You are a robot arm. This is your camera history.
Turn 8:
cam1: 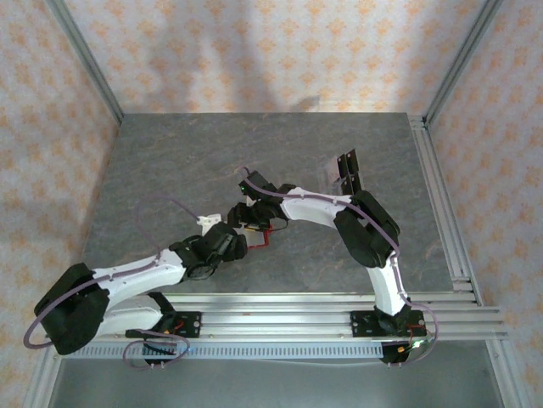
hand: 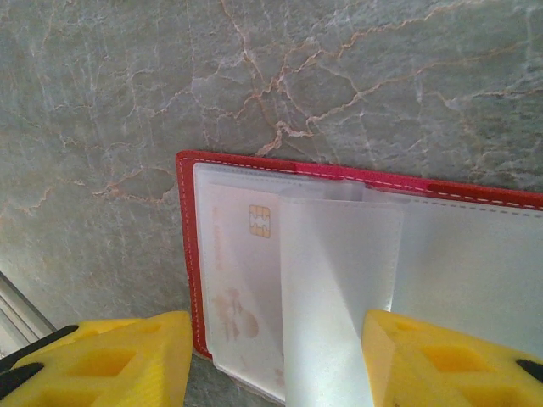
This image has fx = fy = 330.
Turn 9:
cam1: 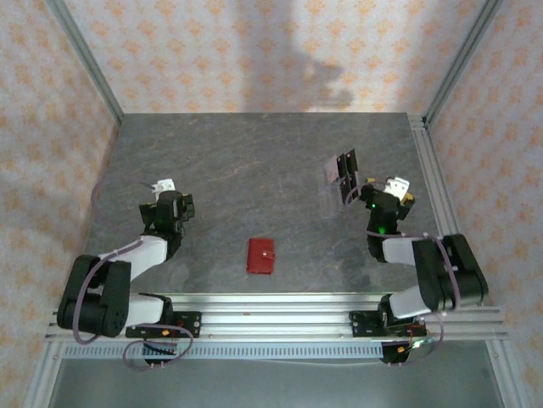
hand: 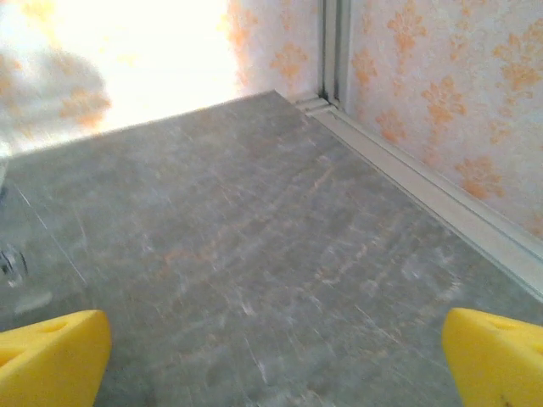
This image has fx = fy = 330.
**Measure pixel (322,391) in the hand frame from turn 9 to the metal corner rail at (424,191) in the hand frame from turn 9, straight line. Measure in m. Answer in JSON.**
{"answer_m": 0.218}

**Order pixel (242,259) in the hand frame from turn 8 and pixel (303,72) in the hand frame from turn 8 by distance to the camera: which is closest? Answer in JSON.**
{"answer": "pixel (303,72) in the hand frame from turn 8"}

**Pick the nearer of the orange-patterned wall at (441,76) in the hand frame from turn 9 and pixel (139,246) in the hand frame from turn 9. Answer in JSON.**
{"answer": "pixel (139,246) in the hand frame from turn 9"}

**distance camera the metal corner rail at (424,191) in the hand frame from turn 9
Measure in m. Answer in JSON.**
{"answer_m": 0.321}

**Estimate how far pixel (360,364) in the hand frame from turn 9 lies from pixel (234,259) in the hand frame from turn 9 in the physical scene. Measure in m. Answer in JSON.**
{"answer_m": 0.114}

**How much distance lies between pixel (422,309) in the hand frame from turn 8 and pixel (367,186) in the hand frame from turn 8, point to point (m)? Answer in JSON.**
{"answer_m": 0.041}

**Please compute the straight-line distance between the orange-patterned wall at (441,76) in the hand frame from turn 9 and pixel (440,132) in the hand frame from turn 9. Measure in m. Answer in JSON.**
{"answer_m": 0.061}

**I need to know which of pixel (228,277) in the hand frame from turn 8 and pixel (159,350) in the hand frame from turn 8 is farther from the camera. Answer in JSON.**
{"answer": "pixel (228,277) in the hand frame from turn 8"}

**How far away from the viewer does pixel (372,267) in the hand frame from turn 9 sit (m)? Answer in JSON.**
{"answer_m": 0.238}

